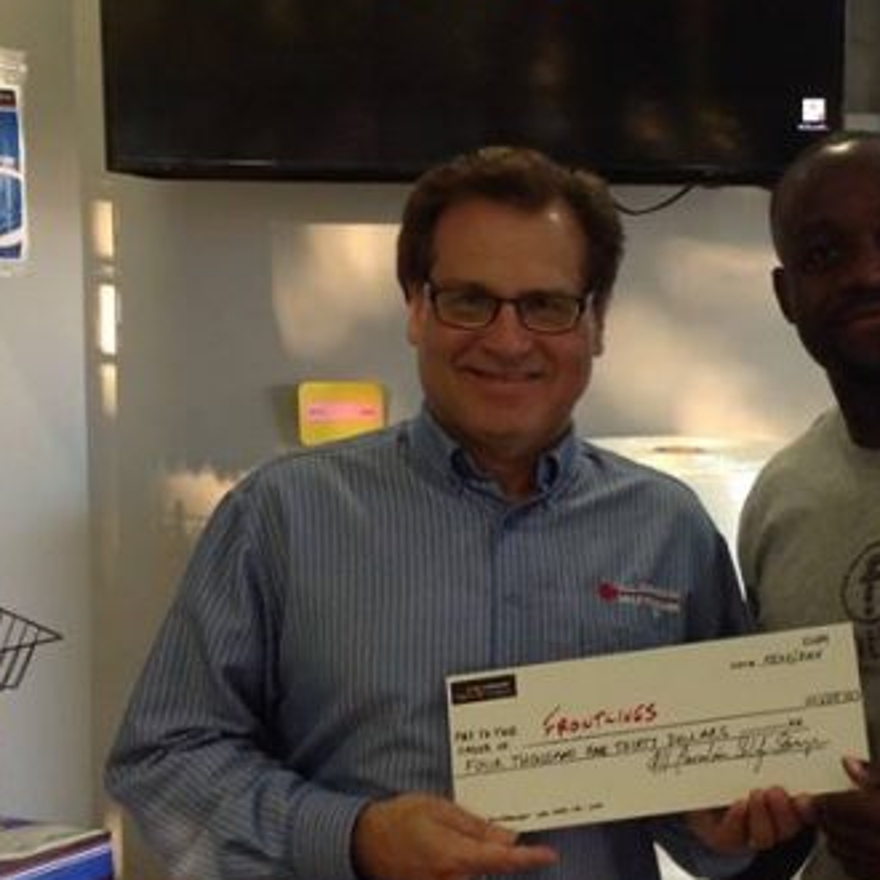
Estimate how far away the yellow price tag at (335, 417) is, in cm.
276.4
